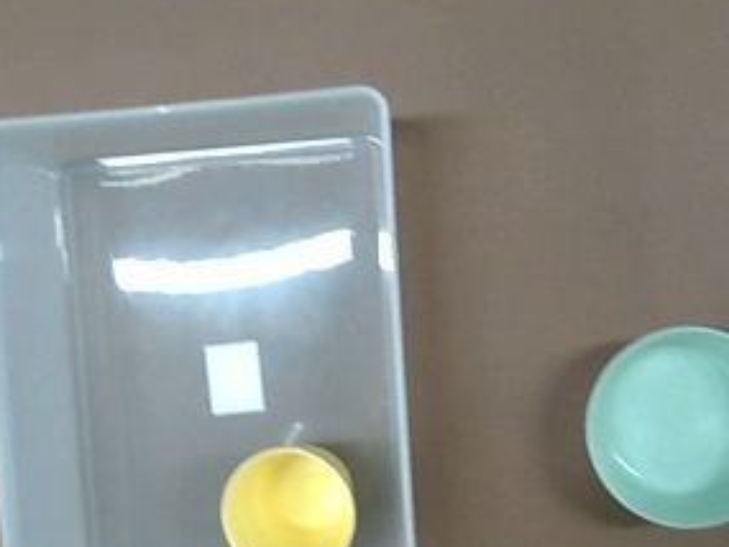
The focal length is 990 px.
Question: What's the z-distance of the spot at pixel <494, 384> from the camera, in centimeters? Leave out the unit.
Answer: 63.6

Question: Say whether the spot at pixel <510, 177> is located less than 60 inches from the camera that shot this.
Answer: yes

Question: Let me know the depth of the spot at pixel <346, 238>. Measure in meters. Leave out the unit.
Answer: 0.651

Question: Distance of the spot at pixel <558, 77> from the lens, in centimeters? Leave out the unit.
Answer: 63.8

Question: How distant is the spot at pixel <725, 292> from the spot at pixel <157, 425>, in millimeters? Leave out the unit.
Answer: 379

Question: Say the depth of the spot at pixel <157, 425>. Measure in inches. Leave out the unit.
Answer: 26.0

